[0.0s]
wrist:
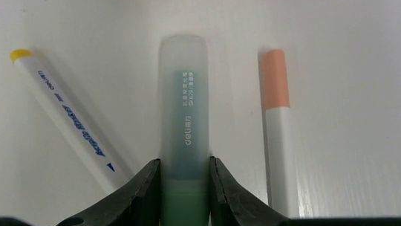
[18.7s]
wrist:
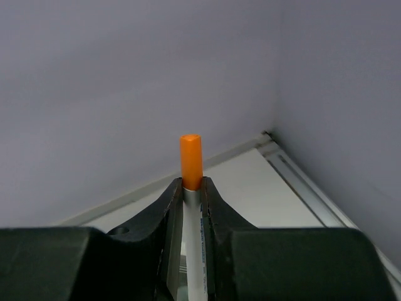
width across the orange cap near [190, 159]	0.5 inches
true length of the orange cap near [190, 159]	1.3 inches
